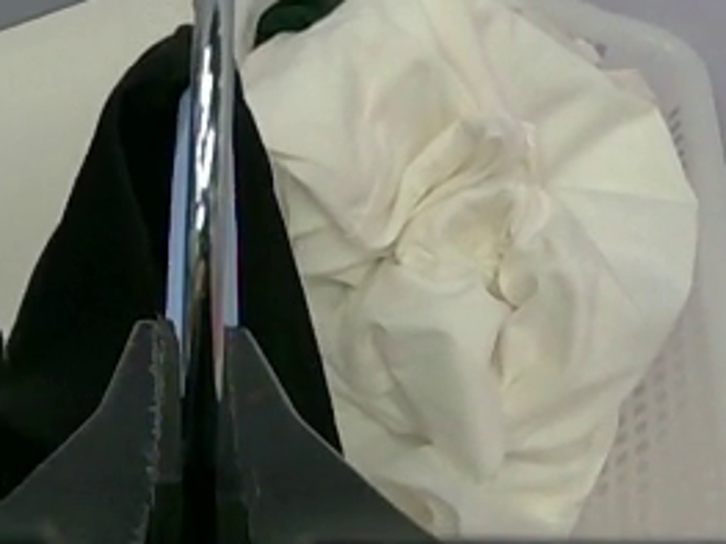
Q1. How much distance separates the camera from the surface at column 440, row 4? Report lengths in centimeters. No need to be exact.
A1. 52 cm, roughly.

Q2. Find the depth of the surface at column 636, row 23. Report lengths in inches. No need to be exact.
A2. Estimated at 25 in.

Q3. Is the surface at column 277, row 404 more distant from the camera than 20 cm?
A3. No.

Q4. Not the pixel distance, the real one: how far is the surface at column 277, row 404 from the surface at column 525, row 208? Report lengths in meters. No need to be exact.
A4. Just about 0.41 m.

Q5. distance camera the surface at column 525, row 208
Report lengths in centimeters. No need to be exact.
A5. I'd say 51 cm.

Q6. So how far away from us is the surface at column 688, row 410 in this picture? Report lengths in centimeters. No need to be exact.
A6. 50 cm, roughly.

